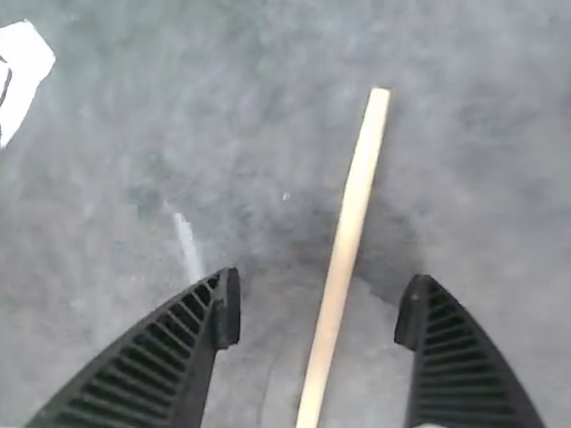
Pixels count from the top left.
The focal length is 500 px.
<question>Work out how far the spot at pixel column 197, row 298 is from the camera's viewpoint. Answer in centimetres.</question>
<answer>approximately 11.2 centimeters</answer>
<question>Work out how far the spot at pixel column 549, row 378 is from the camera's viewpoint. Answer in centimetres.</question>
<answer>approximately 14.2 centimeters</answer>
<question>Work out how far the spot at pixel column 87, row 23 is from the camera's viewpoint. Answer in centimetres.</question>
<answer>approximately 10.5 centimeters</answer>
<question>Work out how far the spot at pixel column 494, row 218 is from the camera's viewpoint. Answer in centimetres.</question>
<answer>approximately 12.5 centimeters</answer>
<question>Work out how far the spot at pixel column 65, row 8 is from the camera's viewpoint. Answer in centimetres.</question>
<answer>approximately 10.4 centimeters</answer>
